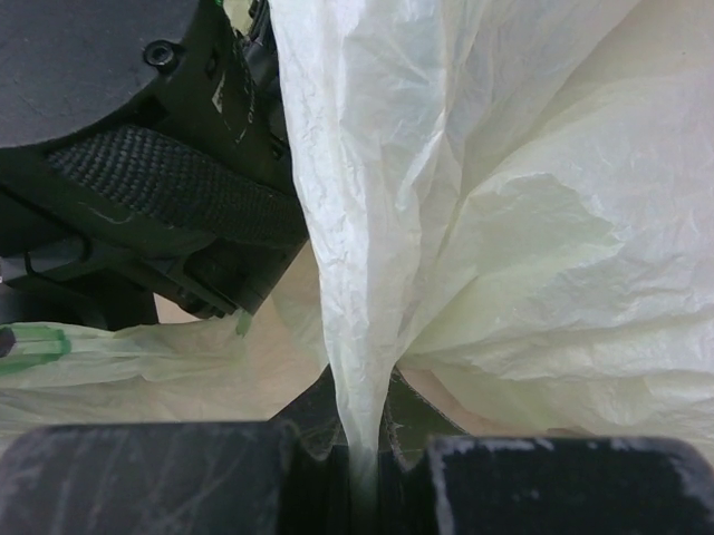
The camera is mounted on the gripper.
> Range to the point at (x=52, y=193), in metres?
0.085
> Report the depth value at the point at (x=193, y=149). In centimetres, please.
8.8
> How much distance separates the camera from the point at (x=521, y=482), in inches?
1.2
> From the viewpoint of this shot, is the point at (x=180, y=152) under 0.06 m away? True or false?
False
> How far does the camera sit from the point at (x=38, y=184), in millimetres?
82
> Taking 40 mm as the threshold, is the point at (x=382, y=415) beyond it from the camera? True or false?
True
